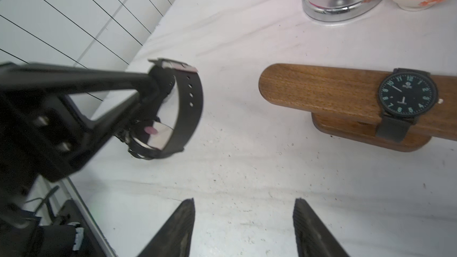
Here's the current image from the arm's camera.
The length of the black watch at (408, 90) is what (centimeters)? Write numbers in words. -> six centimetres
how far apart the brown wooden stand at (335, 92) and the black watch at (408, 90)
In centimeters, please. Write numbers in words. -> six centimetres
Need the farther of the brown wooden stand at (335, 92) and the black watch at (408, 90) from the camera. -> the brown wooden stand
